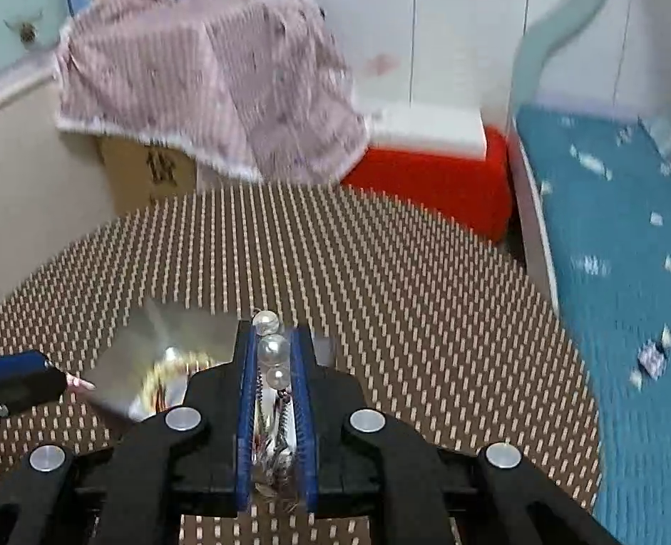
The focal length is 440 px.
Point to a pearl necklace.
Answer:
[273,351]

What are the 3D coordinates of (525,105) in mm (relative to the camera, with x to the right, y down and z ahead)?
(699, -570, 1398)

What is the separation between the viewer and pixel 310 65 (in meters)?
1.22

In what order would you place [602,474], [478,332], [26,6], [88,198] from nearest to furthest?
1. [478,332]
2. [602,474]
3. [26,6]
4. [88,198]

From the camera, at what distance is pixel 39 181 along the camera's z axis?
3.084 ft

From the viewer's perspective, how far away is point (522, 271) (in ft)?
1.36

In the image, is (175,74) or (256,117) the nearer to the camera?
(175,74)

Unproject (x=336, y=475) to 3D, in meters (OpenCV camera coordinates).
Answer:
(0.001, 0.035, 0.070)

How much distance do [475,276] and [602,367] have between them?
43.4 cm

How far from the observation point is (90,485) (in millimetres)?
61

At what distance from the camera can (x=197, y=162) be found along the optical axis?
1005 millimetres

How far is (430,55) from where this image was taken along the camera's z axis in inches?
55.07

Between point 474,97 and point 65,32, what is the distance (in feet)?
4.44

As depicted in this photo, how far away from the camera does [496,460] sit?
0.07 metres

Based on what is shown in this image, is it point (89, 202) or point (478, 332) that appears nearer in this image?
point (478, 332)

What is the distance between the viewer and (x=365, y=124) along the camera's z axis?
4.546 feet

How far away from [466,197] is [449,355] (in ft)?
3.62

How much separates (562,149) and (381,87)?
2.299ft
